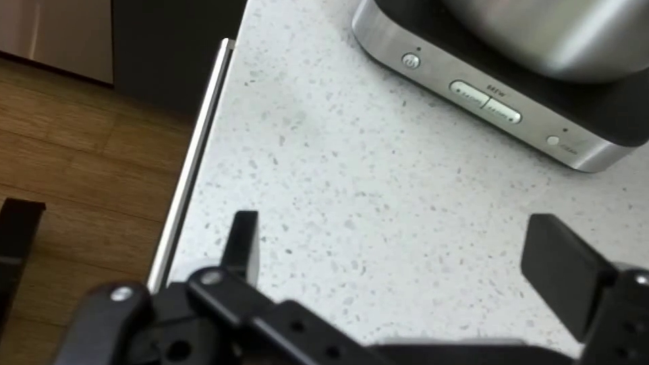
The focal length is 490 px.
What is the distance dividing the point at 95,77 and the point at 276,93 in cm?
106.7

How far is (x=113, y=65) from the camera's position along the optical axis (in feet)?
3.645

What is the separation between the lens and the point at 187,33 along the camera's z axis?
1013 millimetres

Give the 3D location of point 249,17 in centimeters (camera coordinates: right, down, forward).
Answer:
(-4.2, -9.1, 27.0)

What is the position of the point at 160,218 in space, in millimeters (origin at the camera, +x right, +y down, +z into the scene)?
(-376, 82, 1113)

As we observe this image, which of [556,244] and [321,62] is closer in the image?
[556,244]

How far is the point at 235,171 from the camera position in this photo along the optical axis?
0.709ft

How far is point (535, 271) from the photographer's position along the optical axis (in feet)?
0.515

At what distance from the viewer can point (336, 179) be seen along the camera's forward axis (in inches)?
9.16

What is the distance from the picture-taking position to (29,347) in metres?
0.899

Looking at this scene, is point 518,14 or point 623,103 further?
point 623,103

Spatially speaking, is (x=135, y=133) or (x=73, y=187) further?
(x=135, y=133)

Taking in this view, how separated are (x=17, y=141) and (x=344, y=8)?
1.069 meters

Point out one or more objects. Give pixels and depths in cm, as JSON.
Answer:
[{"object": "split brew button", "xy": [481, 99], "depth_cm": 26.6}, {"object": "power button", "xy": [410, 61], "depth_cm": 26.4}]

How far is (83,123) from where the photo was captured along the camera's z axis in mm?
1169

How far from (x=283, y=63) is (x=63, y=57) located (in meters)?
1.054

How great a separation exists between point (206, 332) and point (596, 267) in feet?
0.321

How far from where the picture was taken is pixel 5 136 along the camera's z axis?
3.584ft
